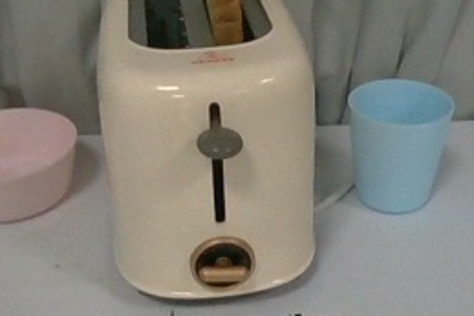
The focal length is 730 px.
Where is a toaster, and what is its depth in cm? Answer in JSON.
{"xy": [205, 121], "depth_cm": 39.9}
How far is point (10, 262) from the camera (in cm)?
51.7
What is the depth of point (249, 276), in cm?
44.2
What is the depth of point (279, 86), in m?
0.408
